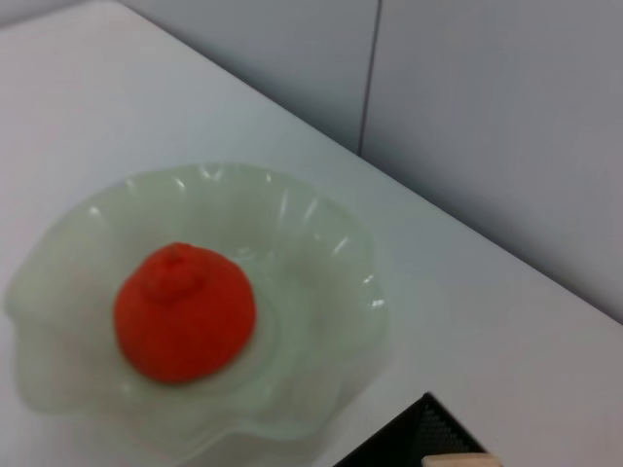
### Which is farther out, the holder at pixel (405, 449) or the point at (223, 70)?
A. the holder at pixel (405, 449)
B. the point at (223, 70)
B.

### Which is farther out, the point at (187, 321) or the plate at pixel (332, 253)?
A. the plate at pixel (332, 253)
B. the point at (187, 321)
A.

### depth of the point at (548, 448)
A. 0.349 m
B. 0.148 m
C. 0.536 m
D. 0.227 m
A.

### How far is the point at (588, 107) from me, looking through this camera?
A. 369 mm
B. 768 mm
A.

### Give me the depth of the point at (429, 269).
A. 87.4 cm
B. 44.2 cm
B.

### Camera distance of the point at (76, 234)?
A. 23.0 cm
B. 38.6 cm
B.

